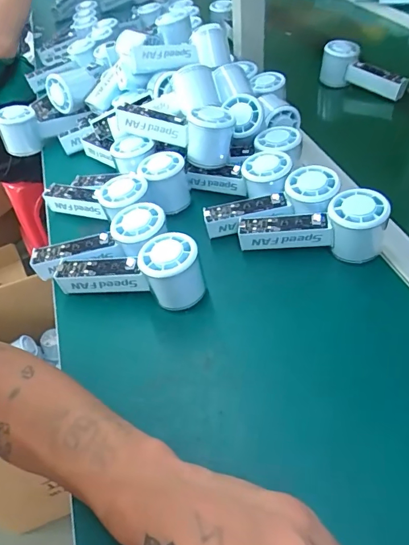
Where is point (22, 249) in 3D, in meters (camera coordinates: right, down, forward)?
(-0.685, -0.086, 1.533)

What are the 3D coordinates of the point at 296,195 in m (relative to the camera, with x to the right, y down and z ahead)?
(0.099, -0.082, 0.435)

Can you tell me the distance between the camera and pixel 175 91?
0.540 metres

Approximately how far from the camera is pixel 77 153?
63.3cm

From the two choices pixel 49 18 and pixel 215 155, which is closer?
pixel 215 155

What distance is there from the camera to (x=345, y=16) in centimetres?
103.1

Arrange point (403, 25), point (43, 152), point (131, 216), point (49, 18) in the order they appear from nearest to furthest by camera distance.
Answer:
point (131, 216)
point (43, 152)
point (403, 25)
point (49, 18)

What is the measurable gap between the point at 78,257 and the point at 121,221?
59 mm

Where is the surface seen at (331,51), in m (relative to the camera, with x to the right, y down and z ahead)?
(0.214, -0.371, 0.683)

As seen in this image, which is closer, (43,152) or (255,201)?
(255,201)

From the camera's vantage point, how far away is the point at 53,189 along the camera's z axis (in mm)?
523

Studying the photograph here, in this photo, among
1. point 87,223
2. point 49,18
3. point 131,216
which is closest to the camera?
point 131,216

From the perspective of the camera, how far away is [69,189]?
1.689 ft

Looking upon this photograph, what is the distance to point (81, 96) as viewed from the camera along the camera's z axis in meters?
0.649

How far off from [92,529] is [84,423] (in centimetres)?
7.8

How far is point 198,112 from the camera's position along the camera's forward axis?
1.600 feet

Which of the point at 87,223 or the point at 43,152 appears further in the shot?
the point at 43,152

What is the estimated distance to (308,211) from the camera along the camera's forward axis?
433 millimetres

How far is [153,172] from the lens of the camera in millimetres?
476

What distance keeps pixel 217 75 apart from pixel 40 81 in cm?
43.2

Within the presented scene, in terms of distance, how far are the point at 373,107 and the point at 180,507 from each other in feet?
2.257

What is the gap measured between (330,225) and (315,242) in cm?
2.6

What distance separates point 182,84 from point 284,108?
141 millimetres
